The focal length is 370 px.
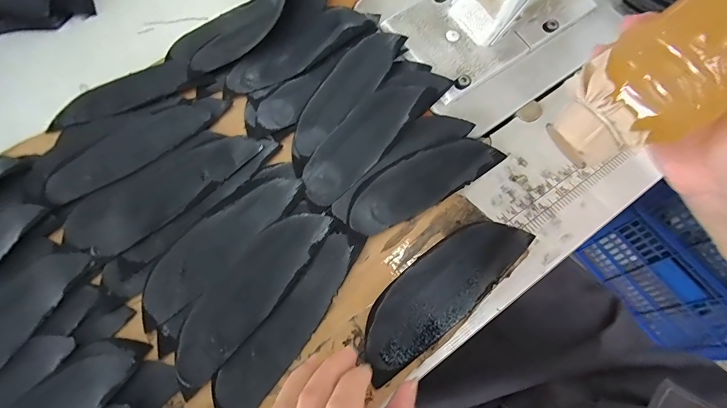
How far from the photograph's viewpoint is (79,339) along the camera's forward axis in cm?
25.3

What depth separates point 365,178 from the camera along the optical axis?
0.990ft

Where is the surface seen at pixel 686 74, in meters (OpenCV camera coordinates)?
(0.163, -0.066, 0.186)

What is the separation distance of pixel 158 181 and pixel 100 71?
0.154 metres

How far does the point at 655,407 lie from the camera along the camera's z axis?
0.238 meters

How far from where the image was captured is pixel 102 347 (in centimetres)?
25.1

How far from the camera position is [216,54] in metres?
0.349

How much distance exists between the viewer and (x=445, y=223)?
285 millimetres

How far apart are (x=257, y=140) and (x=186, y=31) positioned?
0.548 feet

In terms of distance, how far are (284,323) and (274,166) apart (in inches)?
4.94

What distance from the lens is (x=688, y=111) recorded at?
19.4 centimetres

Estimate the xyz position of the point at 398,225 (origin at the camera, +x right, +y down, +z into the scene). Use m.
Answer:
(0.027, 0.017, 0.285)

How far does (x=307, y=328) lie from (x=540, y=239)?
0.189m

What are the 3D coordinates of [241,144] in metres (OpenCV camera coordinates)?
(-0.103, -0.050, 0.314)

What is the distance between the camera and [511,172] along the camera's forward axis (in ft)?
1.015

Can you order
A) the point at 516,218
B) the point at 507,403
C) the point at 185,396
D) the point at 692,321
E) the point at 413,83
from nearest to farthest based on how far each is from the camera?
the point at 185,396, the point at 516,218, the point at 413,83, the point at 507,403, the point at 692,321

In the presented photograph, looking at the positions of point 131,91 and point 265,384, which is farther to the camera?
point 131,91

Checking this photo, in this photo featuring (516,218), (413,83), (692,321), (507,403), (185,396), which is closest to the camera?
(185,396)

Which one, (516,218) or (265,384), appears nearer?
(265,384)

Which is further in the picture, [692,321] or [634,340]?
[692,321]

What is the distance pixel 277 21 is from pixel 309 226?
207 millimetres

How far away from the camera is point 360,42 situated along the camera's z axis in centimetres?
34.1

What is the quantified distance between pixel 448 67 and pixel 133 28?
0.328m
